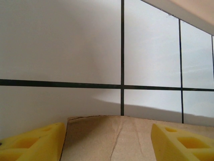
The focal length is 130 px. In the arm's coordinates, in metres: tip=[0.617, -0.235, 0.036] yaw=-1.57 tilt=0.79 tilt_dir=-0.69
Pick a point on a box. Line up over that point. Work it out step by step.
Box: at (110, 137)
Spot straight below the gripper: (95, 124)
Error right in the image ~ 0.015 m
Error up in the image ~ -0.013 m
Image right, in the arm's axes = (cos(yaw), sin(yaw)) = (cos(-1.57), sin(-1.57)) = (0.001, -1.000)
Image up, in the arm's axes = (-sin(yaw), cos(yaw)) = (1.000, 0.001)
Move = error right * image right + error up * image up = 0.015 * (0.001, -1.000) + (-0.013) * (1.000, 0.001) = (-0.013, -0.015) m
New position = tip + move = (0.617, -0.235) + (-0.013, -0.015) = (0.604, -0.250) m
Distance to move = sqrt((-0.013)**2 + (-0.015)**2) = 0.01985 m
Already lined up (within 0.02 m)? 0.01985 < 0.02, so yes
